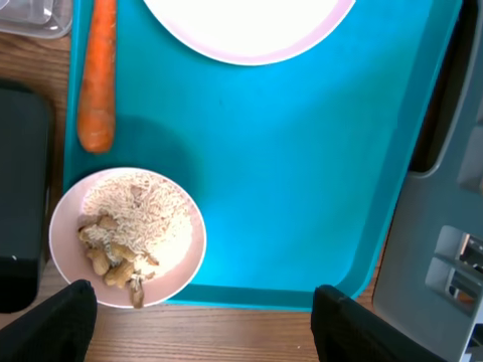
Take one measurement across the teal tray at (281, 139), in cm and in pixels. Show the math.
Physical span ≈ 30.5 cm
Edge pixels: (64, 155), (411, 155)
Apparent span = 411 - 64 = 347 px
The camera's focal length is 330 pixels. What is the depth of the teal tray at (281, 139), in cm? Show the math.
Distance from the camera = focal length · physical span / apparent span = 330 · 30.5 / 347 = 29.0 cm
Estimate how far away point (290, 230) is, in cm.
32.1
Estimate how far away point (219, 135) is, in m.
0.286
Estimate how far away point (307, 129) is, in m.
0.294
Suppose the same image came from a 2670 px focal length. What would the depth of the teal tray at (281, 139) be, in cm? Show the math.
Distance from the camera = focal length · physical span / apparent span = 2670 · 30.5 / 347 = 234.7 cm
